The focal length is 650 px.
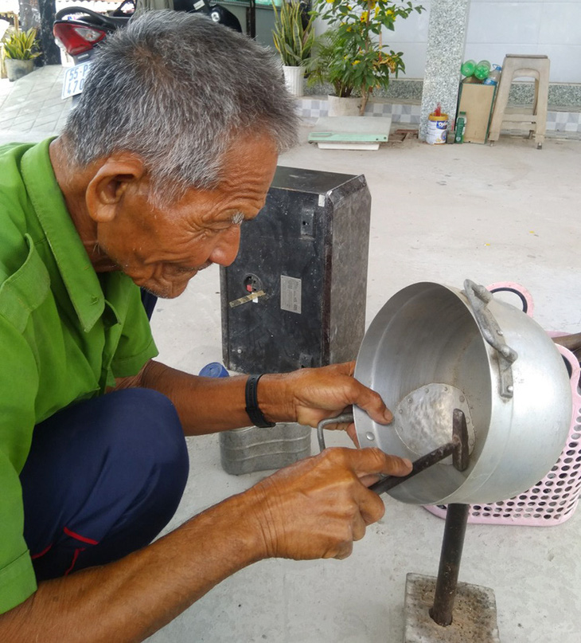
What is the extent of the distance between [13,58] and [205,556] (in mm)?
7725

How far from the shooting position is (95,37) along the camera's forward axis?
3.80 metres

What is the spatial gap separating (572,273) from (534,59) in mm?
2783

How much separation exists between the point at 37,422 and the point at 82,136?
1.55 feet

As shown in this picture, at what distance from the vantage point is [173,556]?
0.94 m

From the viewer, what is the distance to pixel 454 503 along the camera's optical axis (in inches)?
43.8

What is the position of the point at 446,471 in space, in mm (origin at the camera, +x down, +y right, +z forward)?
(258, 270, 1124)

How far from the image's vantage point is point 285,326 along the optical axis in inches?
80.9

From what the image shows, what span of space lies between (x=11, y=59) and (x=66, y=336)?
7369 millimetres

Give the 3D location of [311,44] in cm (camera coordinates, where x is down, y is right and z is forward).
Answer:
(-255, 19, 599)

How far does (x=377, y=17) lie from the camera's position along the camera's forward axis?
522cm

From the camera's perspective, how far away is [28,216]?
3.23ft

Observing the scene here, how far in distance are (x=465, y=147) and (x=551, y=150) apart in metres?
0.68

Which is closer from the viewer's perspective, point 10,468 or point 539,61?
point 10,468

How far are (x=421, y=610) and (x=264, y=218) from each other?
3.76ft

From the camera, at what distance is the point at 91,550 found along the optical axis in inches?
45.2

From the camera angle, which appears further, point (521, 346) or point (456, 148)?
point (456, 148)

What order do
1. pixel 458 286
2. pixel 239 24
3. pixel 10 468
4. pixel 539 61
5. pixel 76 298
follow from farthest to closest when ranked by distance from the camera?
pixel 239 24 > pixel 539 61 > pixel 458 286 > pixel 76 298 > pixel 10 468

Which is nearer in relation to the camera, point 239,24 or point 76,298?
point 76,298

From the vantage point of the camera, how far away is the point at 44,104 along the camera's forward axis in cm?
623

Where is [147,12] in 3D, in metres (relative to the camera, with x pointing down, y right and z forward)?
(-0.52, -0.24, 1.09)

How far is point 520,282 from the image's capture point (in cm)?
284

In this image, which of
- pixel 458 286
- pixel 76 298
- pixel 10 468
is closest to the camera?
pixel 10 468
